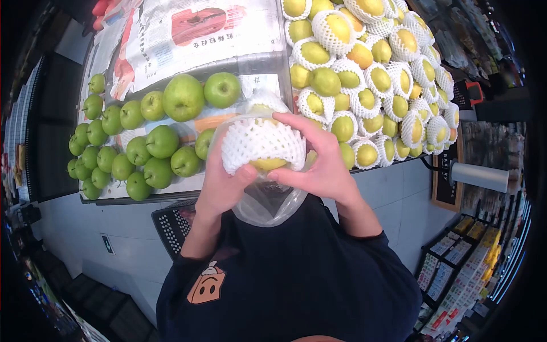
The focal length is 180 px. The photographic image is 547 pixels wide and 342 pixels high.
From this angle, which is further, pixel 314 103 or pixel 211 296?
pixel 314 103

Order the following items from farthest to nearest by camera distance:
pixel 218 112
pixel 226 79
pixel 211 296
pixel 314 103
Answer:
1. pixel 218 112
2. pixel 314 103
3. pixel 226 79
4. pixel 211 296

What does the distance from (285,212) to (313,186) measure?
58 mm

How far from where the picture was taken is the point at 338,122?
38.3 centimetres

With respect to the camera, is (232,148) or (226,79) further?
(226,79)

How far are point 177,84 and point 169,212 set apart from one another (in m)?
0.97

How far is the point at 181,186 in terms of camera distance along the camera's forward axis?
1.400 feet

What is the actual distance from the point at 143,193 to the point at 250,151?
0.37 m

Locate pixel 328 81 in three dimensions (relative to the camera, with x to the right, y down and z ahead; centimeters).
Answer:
(11.7, -15.5, 30.5)

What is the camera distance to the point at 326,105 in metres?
0.35

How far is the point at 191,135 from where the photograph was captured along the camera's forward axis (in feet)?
1.33

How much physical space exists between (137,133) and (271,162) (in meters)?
0.41

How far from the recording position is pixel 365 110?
1.170ft

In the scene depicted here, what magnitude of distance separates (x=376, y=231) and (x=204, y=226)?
0.33m

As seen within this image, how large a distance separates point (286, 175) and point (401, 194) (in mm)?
1938

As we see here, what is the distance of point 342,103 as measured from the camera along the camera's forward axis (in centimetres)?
37.1

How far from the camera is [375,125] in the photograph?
0.38m

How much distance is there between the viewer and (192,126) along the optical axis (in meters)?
0.40

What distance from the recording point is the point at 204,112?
0.39 m

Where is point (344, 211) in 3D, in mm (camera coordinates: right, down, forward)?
(129, 86, 271)

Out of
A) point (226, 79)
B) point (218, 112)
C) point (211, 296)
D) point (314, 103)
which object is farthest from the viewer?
point (218, 112)

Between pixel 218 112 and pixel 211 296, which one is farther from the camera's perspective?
pixel 218 112

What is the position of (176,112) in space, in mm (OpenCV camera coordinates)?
(-190, -101, 320)
